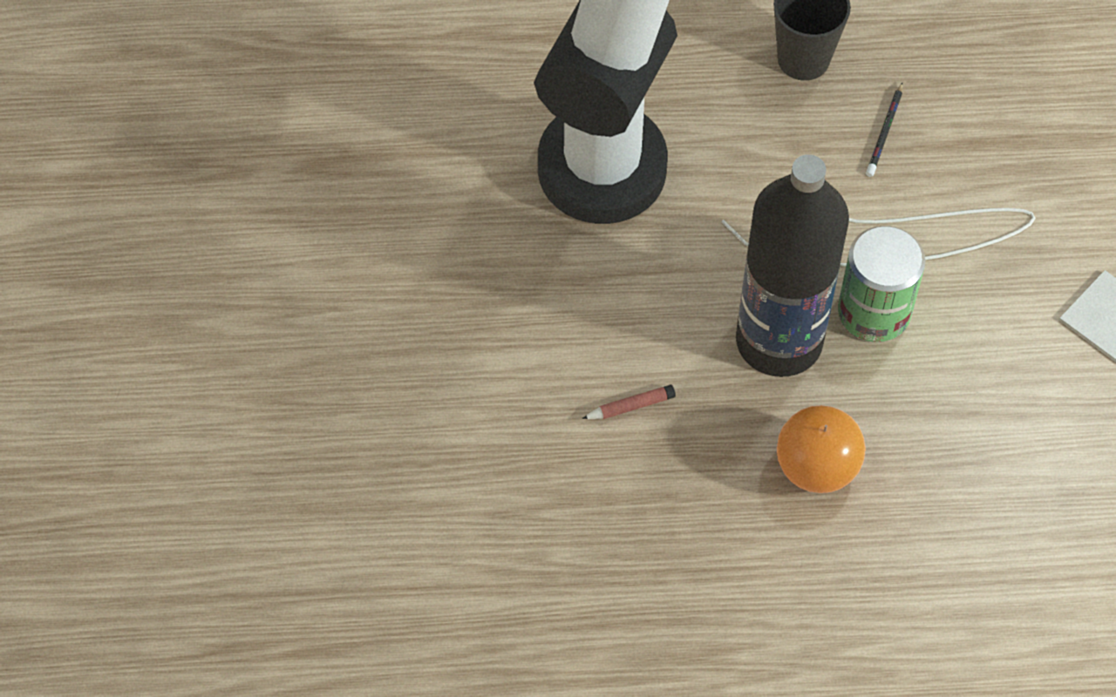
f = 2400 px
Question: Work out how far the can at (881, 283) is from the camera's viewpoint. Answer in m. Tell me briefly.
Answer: 2.30 meters from the camera.

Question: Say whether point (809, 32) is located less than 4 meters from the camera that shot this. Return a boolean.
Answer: true

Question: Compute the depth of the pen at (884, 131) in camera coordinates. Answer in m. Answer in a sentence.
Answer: It's roughly 2.51 meters from the lens.

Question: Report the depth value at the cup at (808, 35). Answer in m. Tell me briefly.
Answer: 2.46 meters or so.

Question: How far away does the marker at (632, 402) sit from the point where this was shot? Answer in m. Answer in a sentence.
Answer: It's roughly 2.35 meters from the lens.

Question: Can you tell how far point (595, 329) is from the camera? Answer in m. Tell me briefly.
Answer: Looks like 2.40 meters.

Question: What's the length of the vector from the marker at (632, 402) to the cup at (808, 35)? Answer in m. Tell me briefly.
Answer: Around 0.43 meters, point to point.

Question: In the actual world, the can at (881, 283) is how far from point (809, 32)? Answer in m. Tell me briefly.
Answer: Roughly 0.38 meters.

